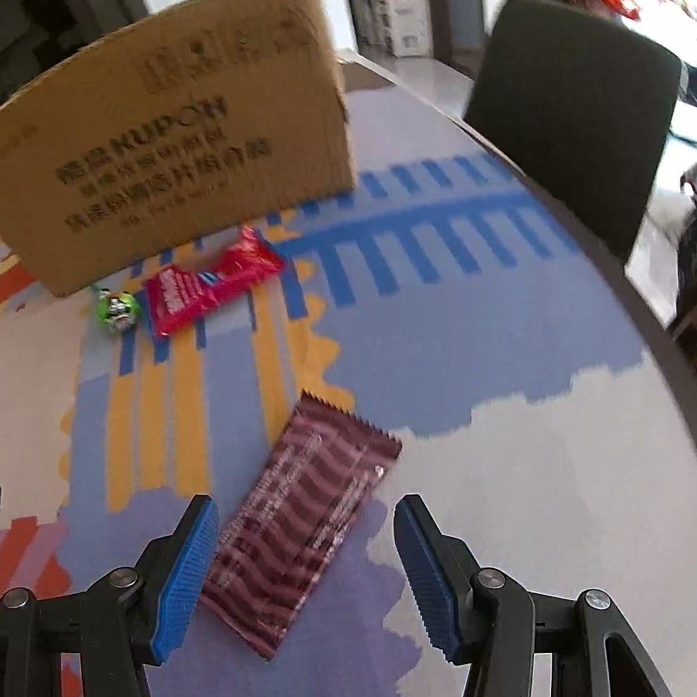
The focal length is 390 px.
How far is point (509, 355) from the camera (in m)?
0.155
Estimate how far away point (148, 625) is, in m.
0.062
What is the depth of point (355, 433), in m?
0.147
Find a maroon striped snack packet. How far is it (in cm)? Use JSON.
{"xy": [326, 460], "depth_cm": 14.4}
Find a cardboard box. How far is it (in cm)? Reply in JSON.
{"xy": [204, 117], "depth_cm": 15.7}
